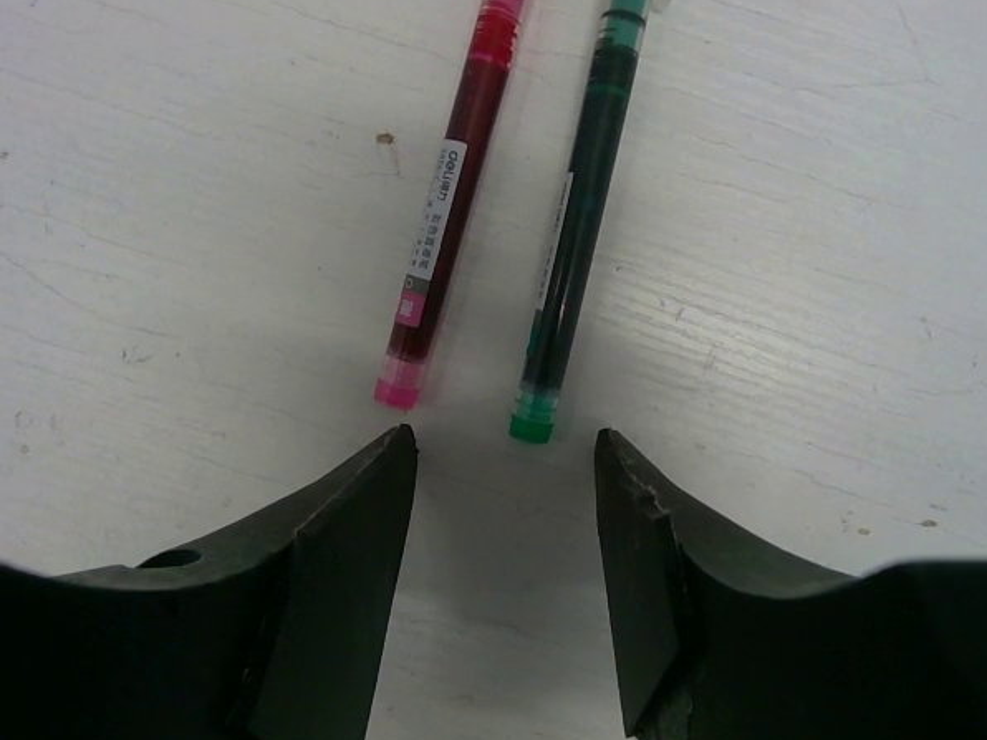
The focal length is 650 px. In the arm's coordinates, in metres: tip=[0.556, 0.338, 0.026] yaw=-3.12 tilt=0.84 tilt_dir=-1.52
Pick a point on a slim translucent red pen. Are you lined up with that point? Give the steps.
Slim translucent red pen: at (491, 53)
Spot straight below the gripper: (503, 445)
Offset right in the picture ≈ -0.001 m
Offset up in the picture ≈ 0.084 m
Picture right, in the arm's axes = (cos(yaw), sin(yaw)) = (cos(-3.12), sin(-3.12)) = (-1.000, -0.022)
Picture up, in the arm's axes = (-sin(yaw), cos(yaw)) = (0.022, -1.000)
Move = offset right * picture right + offset up * picture up = -0.001 * (-1.000, -0.022) + 0.084 * (0.022, -1.000) = (0.003, -0.084) m
Target = tip + move = (0.556, 0.338) + (0.003, -0.084) = (0.559, 0.254) m
Distance to move = sqrt(0.003^2 + (-0.084)^2) = 0.084 m
Lined up (within 0.02 m)? 0.084 >= 0.02, so no
